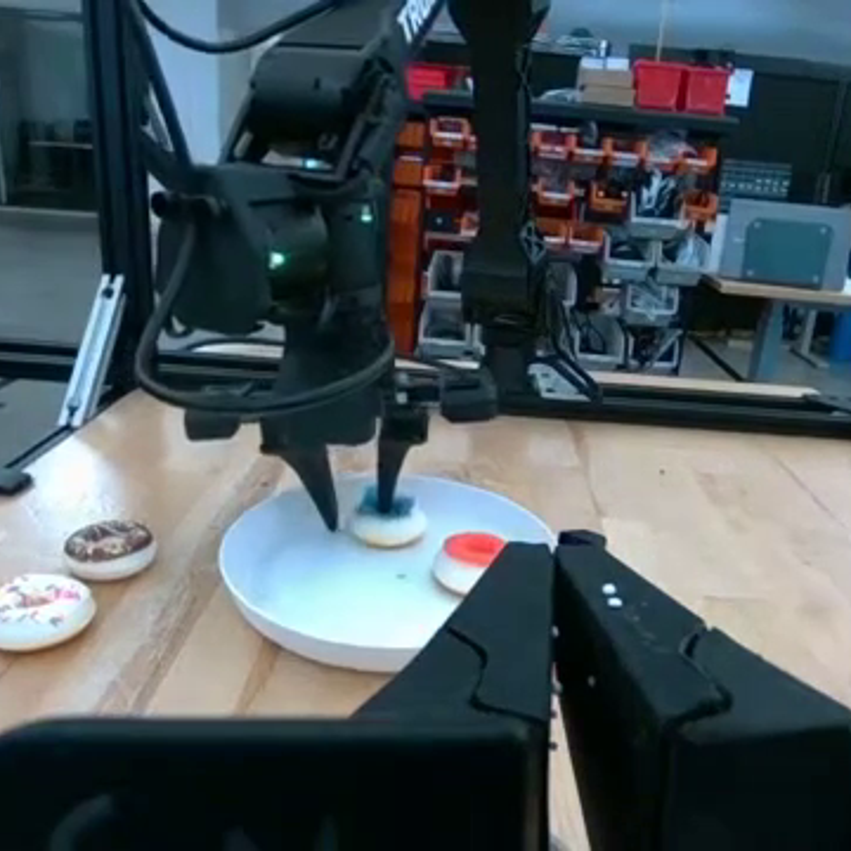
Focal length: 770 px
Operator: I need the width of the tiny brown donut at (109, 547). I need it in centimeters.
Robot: approximately 4.7cm
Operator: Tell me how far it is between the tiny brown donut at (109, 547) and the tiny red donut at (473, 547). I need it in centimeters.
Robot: approximately 20.5cm
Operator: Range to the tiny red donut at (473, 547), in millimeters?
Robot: approximately 448mm
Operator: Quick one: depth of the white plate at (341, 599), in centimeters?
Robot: approximately 41.1cm
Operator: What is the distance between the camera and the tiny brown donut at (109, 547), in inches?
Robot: approximately 16.8in
